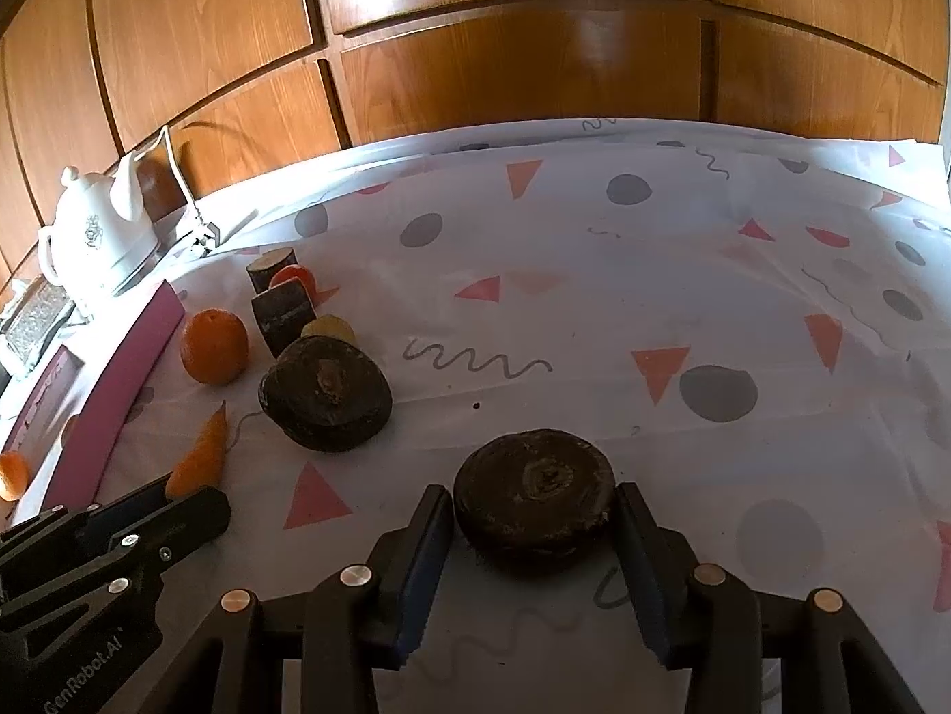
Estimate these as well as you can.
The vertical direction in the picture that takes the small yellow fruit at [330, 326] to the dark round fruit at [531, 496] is down.
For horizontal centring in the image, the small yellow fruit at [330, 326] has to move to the right.
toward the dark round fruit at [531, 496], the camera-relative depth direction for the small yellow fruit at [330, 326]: closer
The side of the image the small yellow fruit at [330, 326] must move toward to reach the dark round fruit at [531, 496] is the right.
